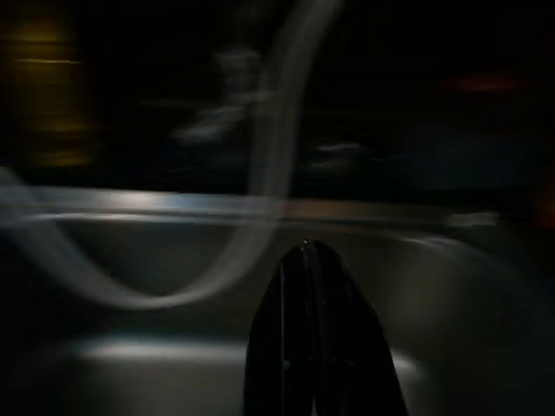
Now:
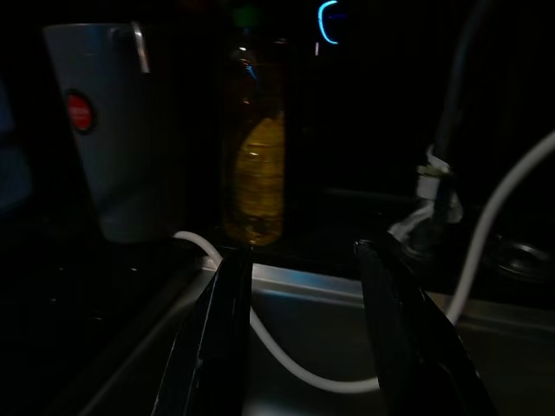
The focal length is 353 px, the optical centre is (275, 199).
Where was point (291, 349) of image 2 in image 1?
[105, 271]
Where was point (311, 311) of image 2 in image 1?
[122, 229]
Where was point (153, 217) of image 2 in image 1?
out of view
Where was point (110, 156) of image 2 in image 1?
out of view
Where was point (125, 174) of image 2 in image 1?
out of view
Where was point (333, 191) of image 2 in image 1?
[149, 103]
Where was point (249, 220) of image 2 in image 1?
[45, 138]
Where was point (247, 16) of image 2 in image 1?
out of view
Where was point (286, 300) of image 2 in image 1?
[94, 221]
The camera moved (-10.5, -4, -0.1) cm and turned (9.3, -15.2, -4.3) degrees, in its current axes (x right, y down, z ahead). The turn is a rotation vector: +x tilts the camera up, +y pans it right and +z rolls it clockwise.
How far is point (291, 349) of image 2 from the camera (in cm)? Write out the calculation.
Match in image 1: (105, 271)
Lens distortion: small
With the camera's turn undone = (105, 271) rotated by (-9.3, 15.2, 4.3) degrees = (198, 315)
Parallax in x = 198 - 291 = -93 px
Pixels from centre = 198 - 275 = -77 px
Depth = (focal length × move right - pixels from centre × move ahead) / parallax = (353 × (-10.5) - (-77) × (-0.1)) / (-93) = (-3706.5 - 7.7) / (-93) = -3714.2 / (-93) = 39.9 cm
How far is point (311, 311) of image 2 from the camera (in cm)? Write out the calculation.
Match in image 1: (122, 229)
Lens distortion: small
With the camera's turn undone = (122, 229) rotated by (-9.3, 15.2, 4.3) degrees = (218, 276)
Parallax in x = 218 - 311 = -93 px
Pixels from centre = 218 - 275 = -57 px
Depth = (focal length × move right - pixels from centre × move ahead) / parallax = (353 × (-10.5) - (-57) × (-0.1)) / (-93) = (-3706.5 - 5.7) / (-93) = -3712.2 / (-93) = 39.9 cm
